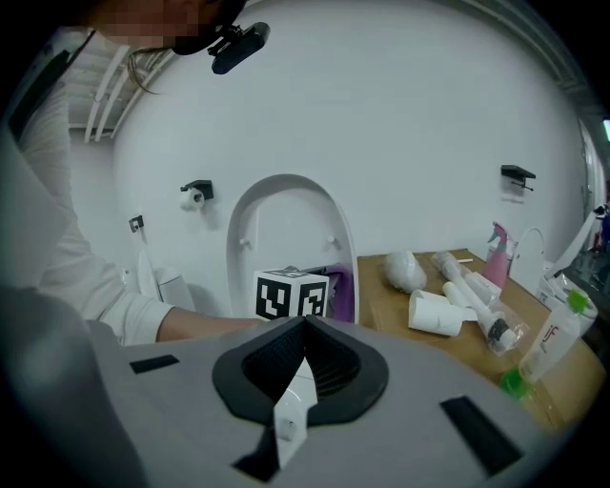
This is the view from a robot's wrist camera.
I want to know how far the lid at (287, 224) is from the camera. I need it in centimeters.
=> ~35.6 cm
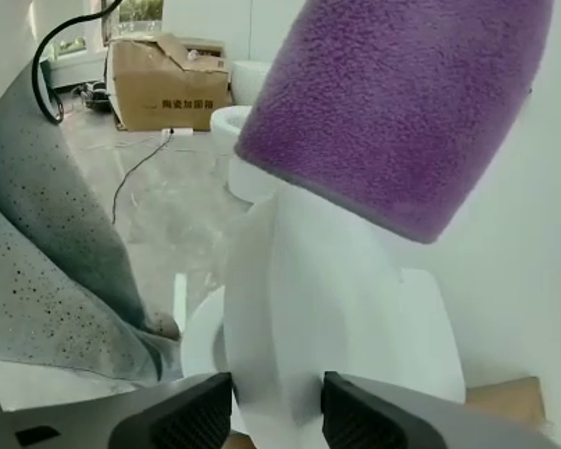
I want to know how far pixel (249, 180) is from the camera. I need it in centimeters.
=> ~111.1 cm
